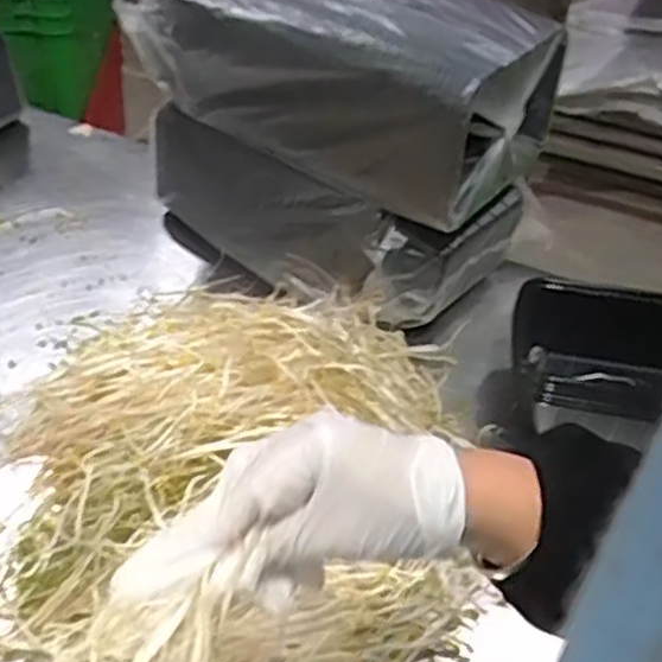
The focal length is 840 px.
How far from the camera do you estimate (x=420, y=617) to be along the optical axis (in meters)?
0.542

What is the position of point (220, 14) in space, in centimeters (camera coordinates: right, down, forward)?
(-8.6, -24.5, 64.8)

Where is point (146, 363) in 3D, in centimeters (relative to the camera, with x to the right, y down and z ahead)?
(-14.0, 2.5, 63.4)

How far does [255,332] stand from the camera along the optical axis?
654mm

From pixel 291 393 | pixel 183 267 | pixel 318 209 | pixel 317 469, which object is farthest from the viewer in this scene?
pixel 183 267

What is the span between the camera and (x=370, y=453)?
33.9 cm

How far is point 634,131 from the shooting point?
250.4 centimetres

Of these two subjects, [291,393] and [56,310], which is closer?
[291,393]

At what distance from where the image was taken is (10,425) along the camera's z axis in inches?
25.38

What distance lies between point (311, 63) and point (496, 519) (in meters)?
0.406

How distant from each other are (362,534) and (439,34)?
1.418 feet

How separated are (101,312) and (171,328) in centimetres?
9.4

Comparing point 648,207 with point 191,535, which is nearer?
point 191,535

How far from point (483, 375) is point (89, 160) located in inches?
21.01

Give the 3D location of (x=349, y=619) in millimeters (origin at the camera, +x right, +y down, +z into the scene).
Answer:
(11, 177, 514)

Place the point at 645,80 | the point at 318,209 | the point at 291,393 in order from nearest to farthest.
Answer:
the point at 291,393, the point at 318,209, the point at 645,80

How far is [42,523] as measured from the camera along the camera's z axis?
1.856ft

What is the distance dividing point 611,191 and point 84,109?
5.267 ft

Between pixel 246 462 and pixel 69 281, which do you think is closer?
pixel 246 462

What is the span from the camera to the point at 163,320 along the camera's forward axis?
2.300ft

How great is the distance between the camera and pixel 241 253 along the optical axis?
0.793 meters

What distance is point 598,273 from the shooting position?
111.81 inches

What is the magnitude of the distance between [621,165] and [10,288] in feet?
6.996
